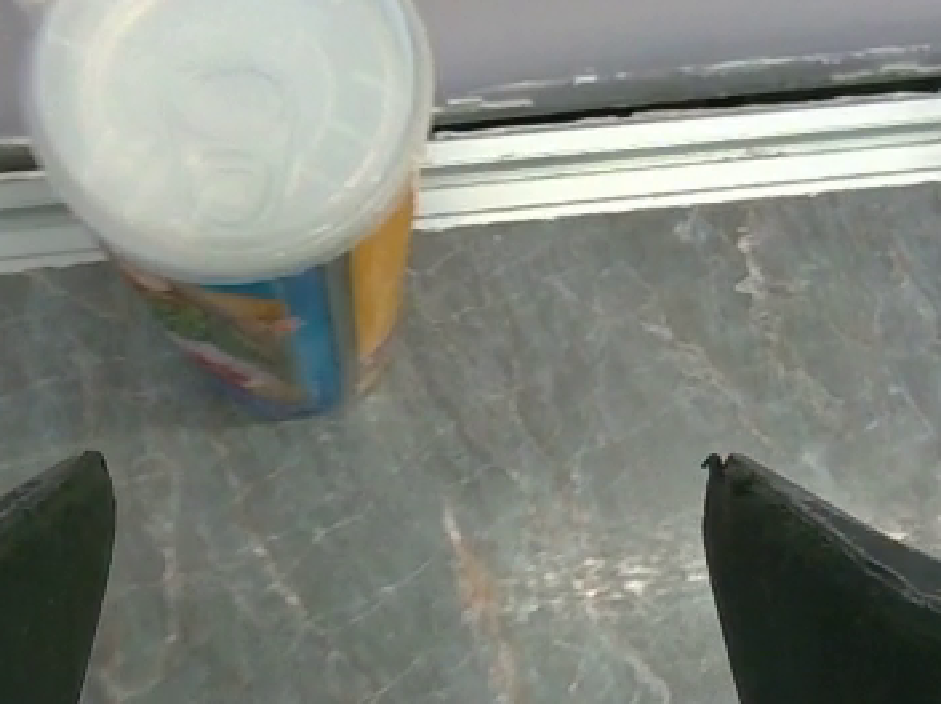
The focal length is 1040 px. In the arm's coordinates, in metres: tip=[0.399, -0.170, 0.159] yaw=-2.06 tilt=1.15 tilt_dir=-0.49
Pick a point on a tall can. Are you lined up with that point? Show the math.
Tall can: pixel (233, 78)
Going straight down, the gripper lands at: (404, 572)
Error right in the picture ~ -0.027 m
Error up in the picture ~ 0.068 m
Picture right, in the arm's axes = (cos(yaw), sin(yaw)) = (cos(-2.06), sin(-2.06)) = (-0.470, -0.883)
Picture up, in the arm's axes = (-sin(yaw), cos(yaw)) = (0.883, -0.470)
Move = error right * picture right + error up * picture up = -0.027 * (-0.470, -0.883) + 0.068 * (0.883, -0.470) = (0.073, -0.008) m
Goal = tip + move = (0.399, -0.170) + (0.073, -0.008) = (0.472, -0.178) m
Distance to move = sqrt(0.073**2 + (-0.008)**2) = 0.073 m
Lined up (within 0.02 m)? 0.073 >= 0.02, so no
